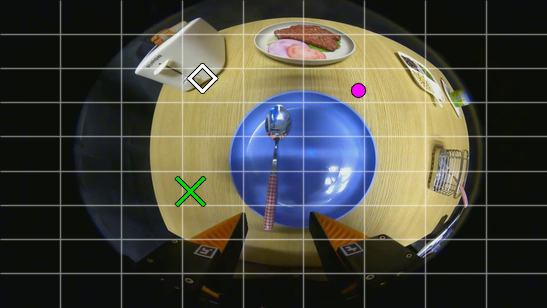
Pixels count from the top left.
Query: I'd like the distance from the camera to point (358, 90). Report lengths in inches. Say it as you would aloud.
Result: Seven inches
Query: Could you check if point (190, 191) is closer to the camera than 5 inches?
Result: Nope
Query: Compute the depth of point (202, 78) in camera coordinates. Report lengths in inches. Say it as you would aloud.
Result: Eight inches
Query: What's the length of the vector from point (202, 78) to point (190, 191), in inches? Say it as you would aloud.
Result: Eleven inches
